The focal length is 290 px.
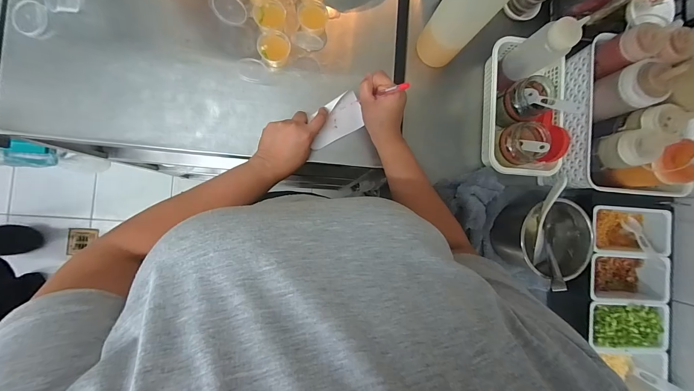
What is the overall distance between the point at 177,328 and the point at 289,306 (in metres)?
0.062

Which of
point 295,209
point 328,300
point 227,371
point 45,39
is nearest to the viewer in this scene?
point 227,371

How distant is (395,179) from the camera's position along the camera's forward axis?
0.462 m

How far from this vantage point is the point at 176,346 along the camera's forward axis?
156 mm

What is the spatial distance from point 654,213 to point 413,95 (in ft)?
1.483

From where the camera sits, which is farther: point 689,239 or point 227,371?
point 689,239

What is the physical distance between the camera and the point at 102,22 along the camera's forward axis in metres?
0.462

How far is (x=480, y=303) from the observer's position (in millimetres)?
221

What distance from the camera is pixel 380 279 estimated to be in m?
0.212

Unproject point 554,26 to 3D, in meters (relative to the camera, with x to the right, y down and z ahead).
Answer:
(0.284, -0.231, 0.398)

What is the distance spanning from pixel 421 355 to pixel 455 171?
407 millimetres

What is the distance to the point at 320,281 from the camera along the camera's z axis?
197 millimetres

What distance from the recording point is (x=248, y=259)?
0.195 m

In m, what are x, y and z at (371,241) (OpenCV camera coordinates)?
(0.020, 0.036, 0.232)

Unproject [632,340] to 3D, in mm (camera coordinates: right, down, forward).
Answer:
(460, 233, 469)

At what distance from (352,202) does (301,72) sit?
12.81 inches

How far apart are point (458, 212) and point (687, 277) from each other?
1.276 ft

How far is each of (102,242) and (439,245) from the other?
1.072 feet

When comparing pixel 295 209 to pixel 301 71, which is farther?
pixel 301 71

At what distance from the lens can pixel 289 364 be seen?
15.6 cm

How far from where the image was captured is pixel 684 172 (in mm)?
402

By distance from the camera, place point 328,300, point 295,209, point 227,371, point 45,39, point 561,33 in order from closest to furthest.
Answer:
point 227,371, point 328,300, point 295,209, point 561,33, point 45,39
